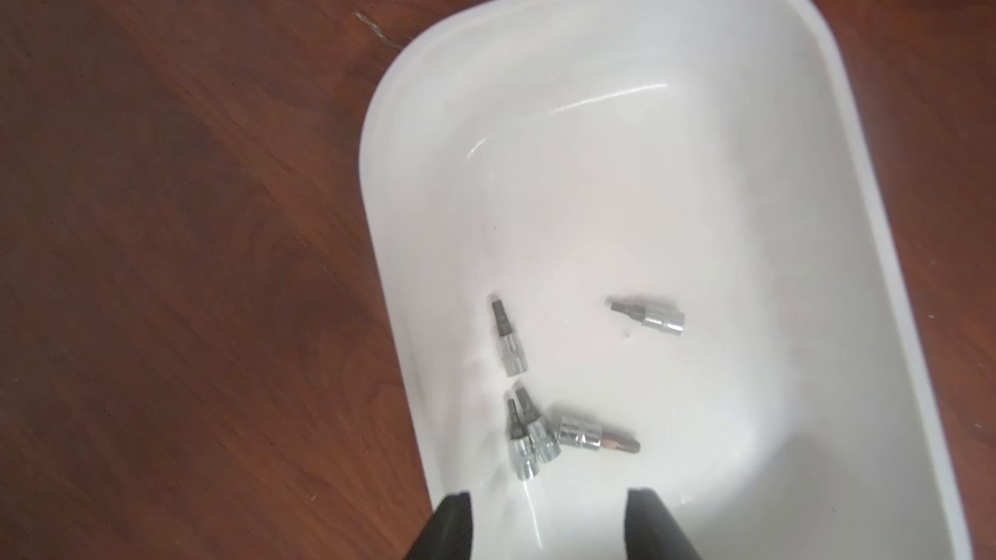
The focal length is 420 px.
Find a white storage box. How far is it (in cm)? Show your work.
Pixel: (380, 157)
Edges: (407, 390), (898, 268)
Span in pixels = √((898 − 407)² + (390 − 268)²) = 506 px
Actual span ≈ 18.1 cm
Distance from the camera = focal length × actual span / span in pixels = 420 × 18.1 / 506 = 15.0 cm
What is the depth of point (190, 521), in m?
0.220
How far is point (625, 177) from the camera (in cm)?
20.4
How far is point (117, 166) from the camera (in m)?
0.229
